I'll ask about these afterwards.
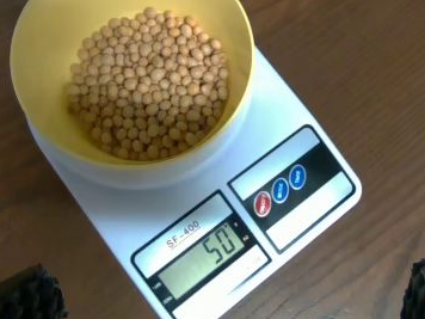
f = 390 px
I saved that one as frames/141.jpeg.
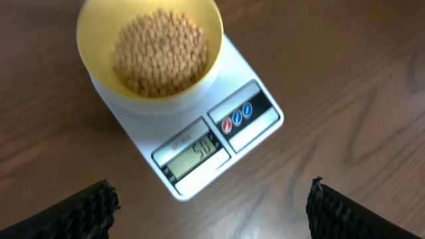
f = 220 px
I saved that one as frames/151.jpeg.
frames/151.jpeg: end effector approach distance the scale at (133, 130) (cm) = 12
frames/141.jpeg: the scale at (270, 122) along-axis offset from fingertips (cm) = 17
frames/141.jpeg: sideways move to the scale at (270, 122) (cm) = 2 to the right
